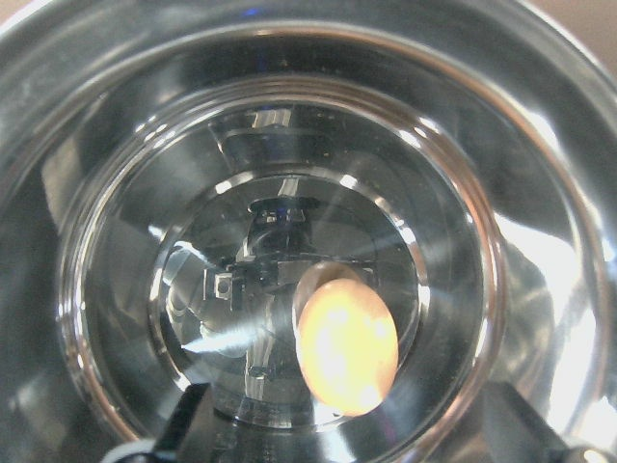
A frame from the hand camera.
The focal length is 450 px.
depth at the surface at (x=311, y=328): 16.9 centimetres
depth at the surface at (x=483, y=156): 21.0 centimetres
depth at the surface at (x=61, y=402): 18.9 centimetres
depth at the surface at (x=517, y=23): 14.5 centimetres
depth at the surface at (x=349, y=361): 16.3 centimetres
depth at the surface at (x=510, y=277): 22.1 centimetres
